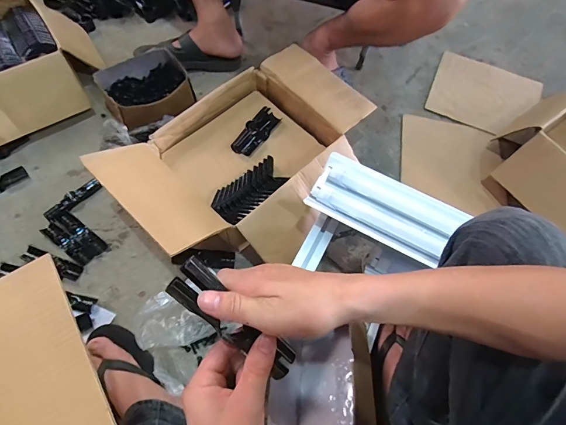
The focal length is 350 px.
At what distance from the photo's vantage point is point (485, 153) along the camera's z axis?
919 millimetres

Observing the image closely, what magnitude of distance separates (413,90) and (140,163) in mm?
813

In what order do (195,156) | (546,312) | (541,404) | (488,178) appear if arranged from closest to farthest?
(546,312), (541,404), (195,156), (488,178)

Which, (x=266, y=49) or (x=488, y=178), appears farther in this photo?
(x=266, y=49)

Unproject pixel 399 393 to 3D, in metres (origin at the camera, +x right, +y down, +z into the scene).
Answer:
(0.180, 0.279, 0.537)

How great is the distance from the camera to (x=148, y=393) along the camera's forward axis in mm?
560

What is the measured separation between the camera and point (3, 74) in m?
0.78

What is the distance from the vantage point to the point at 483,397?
36.7 cm

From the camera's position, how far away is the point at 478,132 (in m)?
0.94

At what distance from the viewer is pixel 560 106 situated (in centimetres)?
98.6

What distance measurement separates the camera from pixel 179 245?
566 mm

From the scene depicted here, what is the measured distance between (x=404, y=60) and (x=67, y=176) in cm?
101.8

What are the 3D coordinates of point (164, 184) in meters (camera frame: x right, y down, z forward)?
(-0.226, -0.053, 0.661)

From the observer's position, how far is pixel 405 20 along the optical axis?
663 millimetres

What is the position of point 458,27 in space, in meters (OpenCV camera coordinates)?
(0.611, -0.642, 1.206)

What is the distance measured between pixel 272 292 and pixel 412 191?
411mm

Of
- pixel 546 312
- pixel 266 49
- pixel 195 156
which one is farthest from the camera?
pixel 266 49

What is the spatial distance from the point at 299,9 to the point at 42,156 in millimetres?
891

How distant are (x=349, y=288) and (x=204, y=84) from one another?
980 mm

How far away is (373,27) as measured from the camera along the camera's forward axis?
2.401 feet

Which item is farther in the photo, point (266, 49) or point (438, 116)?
point (266, 49)

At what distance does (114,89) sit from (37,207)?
0.34 m
